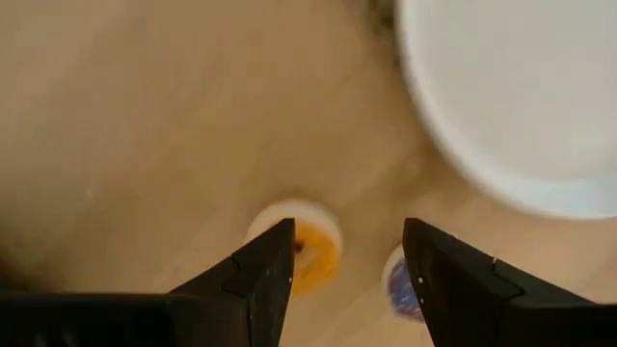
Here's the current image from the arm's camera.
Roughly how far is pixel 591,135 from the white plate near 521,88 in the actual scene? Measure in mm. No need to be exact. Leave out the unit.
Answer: 49
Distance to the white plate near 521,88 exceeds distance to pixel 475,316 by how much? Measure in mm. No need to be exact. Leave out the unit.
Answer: 87
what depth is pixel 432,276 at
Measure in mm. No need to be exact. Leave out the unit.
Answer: 78
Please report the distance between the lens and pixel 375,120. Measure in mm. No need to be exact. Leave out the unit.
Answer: 160
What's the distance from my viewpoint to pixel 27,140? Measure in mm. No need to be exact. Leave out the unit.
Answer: 153
